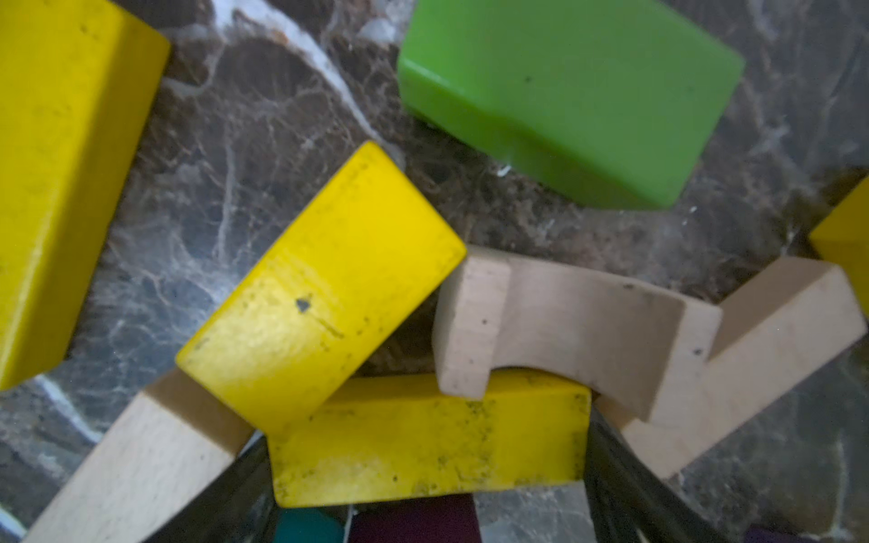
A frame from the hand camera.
The actual length of the yellow block is close to 0.086 m.
From where the picture was taken, the bare wooden arch is about 0.085 m away.
